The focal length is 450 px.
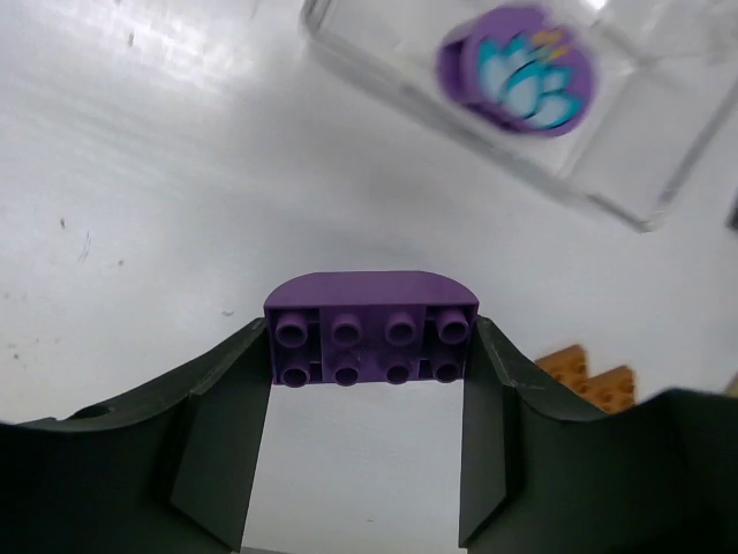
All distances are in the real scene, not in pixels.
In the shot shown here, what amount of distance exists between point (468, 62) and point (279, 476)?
0.804 ft

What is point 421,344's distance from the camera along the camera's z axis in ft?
0.46

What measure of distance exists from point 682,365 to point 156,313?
0.34 metres

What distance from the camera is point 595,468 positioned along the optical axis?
4.5 cm

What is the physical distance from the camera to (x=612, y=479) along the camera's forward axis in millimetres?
41

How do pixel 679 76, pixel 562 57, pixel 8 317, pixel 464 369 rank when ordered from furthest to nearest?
pixel 679 76, pixel 8 317, pixel 562 57, pixel 464 369

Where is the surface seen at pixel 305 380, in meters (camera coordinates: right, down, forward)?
(-0.020, 0.031, 0.144)

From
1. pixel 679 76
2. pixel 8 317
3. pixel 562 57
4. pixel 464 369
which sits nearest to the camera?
pixel 464 369

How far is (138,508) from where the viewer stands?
0.07m

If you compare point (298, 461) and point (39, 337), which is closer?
point (39, 337)

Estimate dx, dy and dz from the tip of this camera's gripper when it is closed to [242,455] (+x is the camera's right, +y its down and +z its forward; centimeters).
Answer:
(-2.6, 2.7, -3.5)

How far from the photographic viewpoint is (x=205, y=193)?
208 mm

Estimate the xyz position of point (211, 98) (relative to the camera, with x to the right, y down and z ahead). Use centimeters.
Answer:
(-6.8, -7.9, 19.4)

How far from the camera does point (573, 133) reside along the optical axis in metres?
0.23

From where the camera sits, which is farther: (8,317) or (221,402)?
(8,317)

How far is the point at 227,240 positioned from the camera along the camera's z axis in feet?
0.71

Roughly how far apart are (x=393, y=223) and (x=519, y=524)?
17.7 centimetres

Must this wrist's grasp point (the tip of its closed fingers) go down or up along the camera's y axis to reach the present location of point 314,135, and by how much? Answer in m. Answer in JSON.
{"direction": "up", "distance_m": 0.084}

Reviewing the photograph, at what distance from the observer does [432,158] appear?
22.3 centimetres

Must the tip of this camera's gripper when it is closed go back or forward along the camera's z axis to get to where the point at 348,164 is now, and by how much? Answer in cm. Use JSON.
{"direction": "forward", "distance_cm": 6.7}

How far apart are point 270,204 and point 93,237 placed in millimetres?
81

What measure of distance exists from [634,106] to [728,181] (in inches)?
3.31

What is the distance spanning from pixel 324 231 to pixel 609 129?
15.9 cm

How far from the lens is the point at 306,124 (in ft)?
0.68

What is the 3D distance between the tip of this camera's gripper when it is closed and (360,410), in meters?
0.13

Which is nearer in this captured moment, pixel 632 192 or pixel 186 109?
pixel 186 109

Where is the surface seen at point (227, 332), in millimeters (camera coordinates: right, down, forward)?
(-73, 27, 234)
